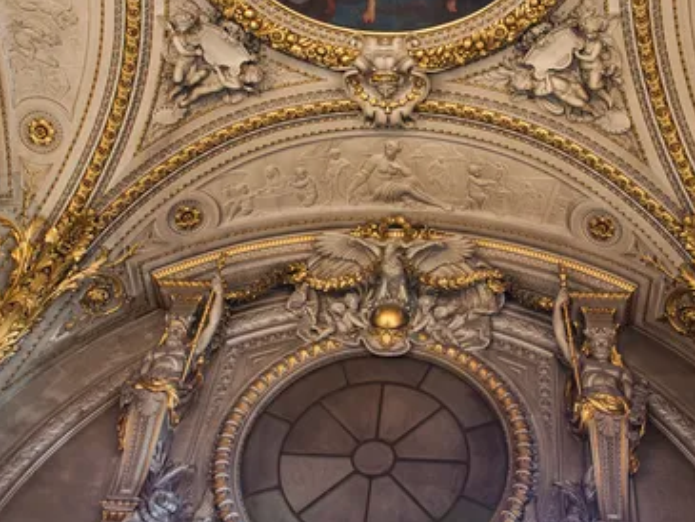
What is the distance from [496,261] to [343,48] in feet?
7.80

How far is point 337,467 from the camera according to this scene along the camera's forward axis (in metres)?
9.35

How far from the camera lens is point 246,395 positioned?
384 inches

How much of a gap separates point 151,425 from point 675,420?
424cm

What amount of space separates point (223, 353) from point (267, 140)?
6.51 ft

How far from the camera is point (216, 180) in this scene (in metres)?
10.5

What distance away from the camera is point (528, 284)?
10230 millimetres

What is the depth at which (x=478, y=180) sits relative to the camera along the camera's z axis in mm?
10470

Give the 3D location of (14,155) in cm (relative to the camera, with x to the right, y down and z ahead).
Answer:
(-294, -93, 1004)

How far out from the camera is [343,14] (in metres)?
10.1

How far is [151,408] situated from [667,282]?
4.49 metres

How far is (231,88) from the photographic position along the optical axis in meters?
10.2

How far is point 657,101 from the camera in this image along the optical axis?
966 centimetres

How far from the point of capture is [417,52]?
10.1 m

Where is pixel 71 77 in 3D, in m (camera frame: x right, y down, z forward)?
(-2.45, -1.63, 10.09)

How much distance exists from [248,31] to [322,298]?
248 centimetres

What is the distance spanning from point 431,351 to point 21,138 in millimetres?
4078

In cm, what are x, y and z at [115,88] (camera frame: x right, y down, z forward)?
(-207, -154, 1011)
